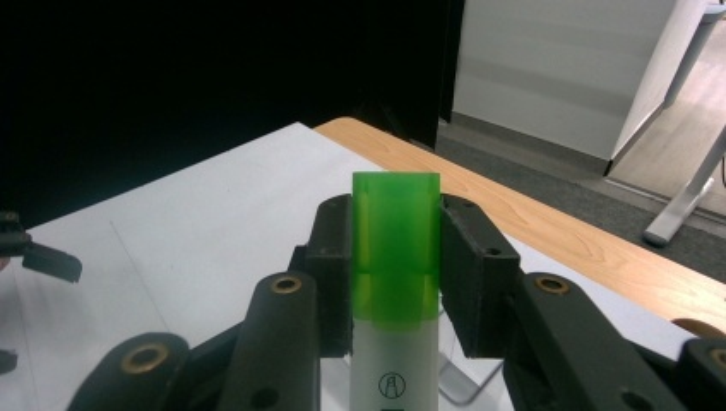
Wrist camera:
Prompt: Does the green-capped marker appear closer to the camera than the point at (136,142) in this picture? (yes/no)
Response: yes

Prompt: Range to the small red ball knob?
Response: I can't answer that: there isn't a small red ball knob in the photo.

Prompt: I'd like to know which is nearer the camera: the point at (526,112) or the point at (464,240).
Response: the point at (464,240)

